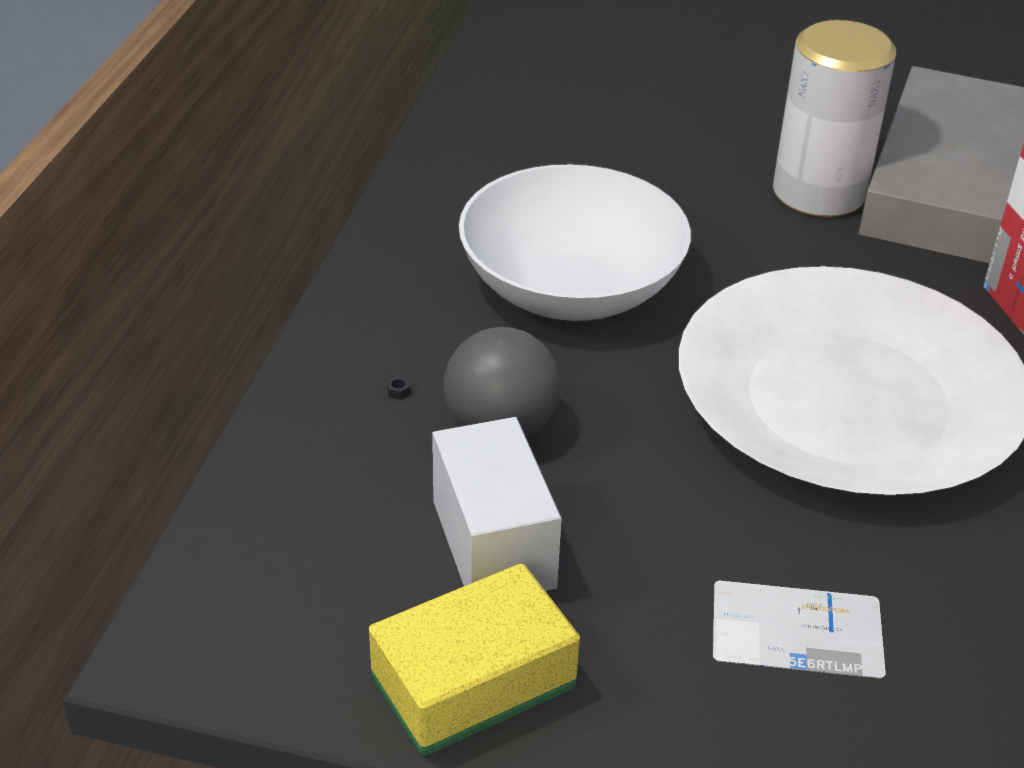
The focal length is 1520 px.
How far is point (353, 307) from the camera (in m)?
0.976
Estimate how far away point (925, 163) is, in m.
1.055
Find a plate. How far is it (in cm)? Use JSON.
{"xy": [854, 380], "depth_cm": 92.6}
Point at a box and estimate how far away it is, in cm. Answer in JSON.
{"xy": [495, 502], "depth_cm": 76.9}
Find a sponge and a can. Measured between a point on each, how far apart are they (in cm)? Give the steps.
Sponge: pixel (473, 658), depth ≈ 71.2 cm
Can: pixel (833, 117), depth ≈ 101.0 cm
Gap in the image plane ≈ 38.4 cm
Depth gap = 101.0 - 71.2 = 29.8 cm
Straight-line distance = √(gap in the image plane² + depth gap²) = √(38.4² + 29.8²) = 48.6 cm
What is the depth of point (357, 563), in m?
0.808
